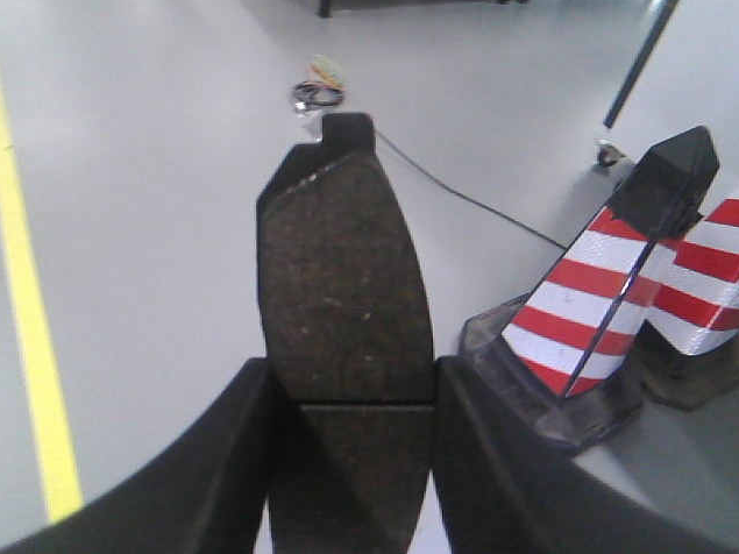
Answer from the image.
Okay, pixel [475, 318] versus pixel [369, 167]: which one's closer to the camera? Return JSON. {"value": "pixel [369, 167]"}
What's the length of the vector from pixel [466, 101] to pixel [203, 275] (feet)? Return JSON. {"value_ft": 4.4}
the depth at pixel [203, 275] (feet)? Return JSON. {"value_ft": 4.6}
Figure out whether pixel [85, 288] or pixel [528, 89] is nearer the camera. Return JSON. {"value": "pixel [85, 288]"}
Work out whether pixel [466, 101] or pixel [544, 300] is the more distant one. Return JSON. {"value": "pixel [466, 101]"}
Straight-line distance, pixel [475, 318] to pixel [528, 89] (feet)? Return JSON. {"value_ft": 4.6}
